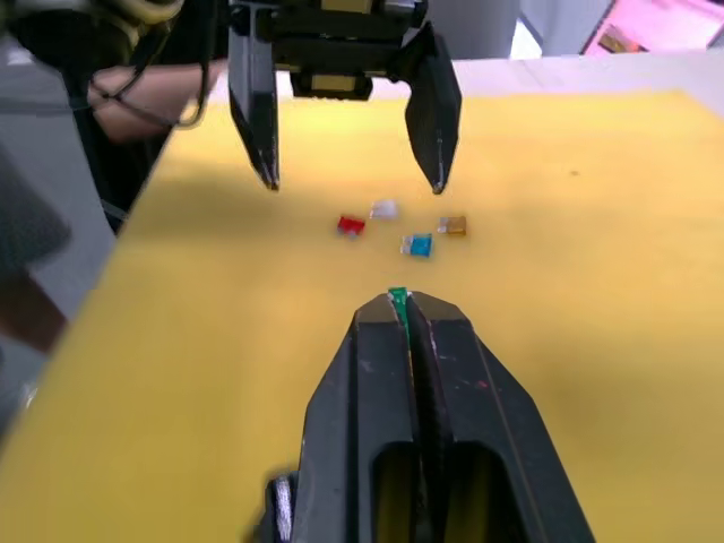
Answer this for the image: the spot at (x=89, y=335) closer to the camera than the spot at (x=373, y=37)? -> no
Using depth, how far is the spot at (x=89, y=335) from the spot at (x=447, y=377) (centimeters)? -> roughly 25.4 centimetres
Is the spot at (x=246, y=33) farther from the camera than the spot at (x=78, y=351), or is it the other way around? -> the spot at (x=78, y=351)
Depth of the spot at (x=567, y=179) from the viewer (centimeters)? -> roughly 35.4 centimetres
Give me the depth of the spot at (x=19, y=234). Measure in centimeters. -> roughly 68.0 centimetres
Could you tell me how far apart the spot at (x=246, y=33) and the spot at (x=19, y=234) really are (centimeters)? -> roughly 70.6 centimetres
